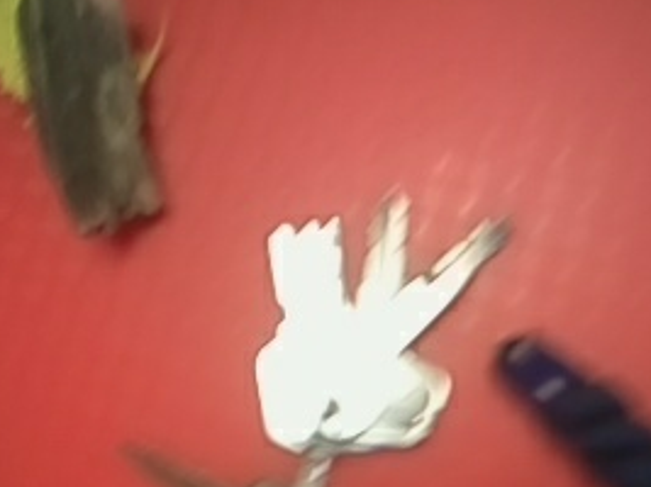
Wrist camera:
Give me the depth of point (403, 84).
19.1 centimeters.

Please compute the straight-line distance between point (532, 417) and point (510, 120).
6.7 centimeters.

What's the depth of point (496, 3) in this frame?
19.1 centimeters.

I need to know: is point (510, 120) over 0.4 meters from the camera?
No.

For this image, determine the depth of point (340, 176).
19.0 centimeters.

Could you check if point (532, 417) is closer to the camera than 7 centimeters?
No.

